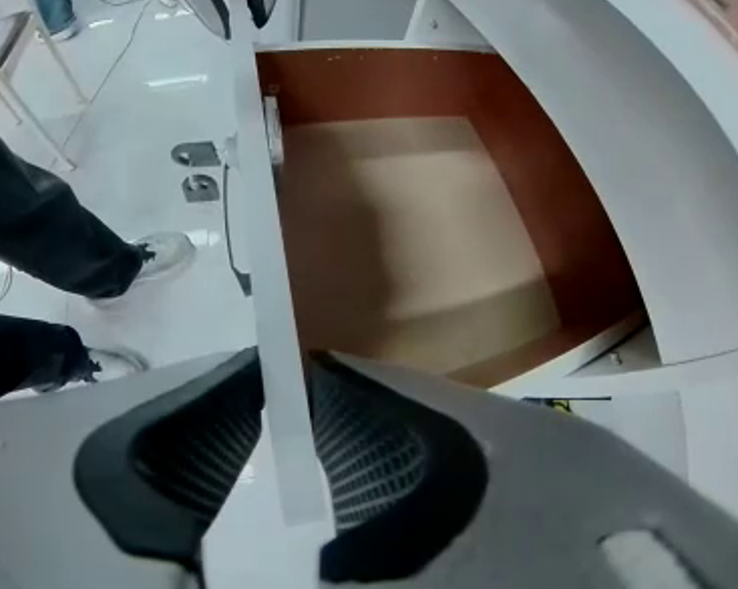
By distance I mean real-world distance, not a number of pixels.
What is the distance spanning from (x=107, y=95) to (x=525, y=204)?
1274mm

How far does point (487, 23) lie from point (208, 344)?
75.5cm

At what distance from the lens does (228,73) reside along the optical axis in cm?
79.1

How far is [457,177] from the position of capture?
305mm

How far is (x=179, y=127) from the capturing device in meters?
0.721

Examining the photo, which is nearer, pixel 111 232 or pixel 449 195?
pixel 449 195

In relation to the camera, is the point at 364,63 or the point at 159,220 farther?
the point at 159,220

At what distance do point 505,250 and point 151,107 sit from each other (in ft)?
3.543

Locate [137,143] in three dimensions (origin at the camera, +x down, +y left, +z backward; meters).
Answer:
(-0.433, 0.702, -0.677)

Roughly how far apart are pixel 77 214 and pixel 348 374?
0.564m

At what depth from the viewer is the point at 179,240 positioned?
2.154 ft

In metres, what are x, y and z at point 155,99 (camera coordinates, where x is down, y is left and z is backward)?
(-0.628, 0.700, -0.709)

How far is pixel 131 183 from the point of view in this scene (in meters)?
0.661

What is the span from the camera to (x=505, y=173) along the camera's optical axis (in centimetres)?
31.7

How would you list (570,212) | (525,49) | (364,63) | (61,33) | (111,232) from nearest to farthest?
(525,49)
(364,63)
(570,212)
(111,232)
(61,33)

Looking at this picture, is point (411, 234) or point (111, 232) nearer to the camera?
point (411, 234)

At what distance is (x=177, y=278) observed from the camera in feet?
2.199

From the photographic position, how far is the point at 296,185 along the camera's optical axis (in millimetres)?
259

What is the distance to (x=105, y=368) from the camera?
1.734ft

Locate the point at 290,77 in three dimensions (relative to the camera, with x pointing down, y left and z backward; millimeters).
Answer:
(-186, 61, -213)

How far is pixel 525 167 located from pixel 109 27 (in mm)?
1700

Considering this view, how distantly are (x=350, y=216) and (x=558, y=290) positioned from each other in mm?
212

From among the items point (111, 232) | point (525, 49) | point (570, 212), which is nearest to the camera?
point (525, 49)
